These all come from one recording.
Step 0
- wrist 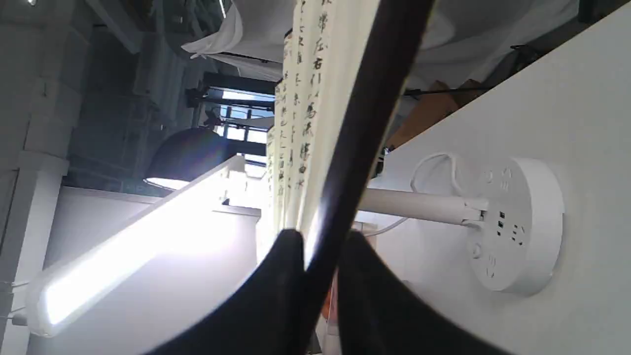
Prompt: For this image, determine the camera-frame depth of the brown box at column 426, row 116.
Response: approx. 240 cm

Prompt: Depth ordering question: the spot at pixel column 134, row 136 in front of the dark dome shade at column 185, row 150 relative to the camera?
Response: nope

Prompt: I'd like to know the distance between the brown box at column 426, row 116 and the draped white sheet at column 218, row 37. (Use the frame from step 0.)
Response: approx. 122 cm

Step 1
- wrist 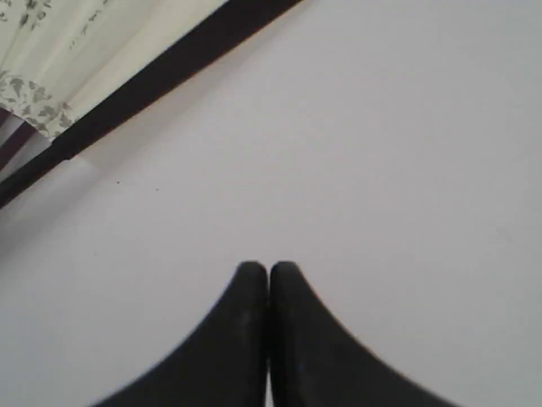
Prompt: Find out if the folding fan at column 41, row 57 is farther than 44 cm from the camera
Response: nope

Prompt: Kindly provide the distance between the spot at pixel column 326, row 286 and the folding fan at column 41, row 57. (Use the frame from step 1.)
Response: approx. 21 cm

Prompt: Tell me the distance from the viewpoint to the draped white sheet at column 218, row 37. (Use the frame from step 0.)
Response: approx. 250 cm

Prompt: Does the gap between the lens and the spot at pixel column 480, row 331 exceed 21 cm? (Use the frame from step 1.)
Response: yep

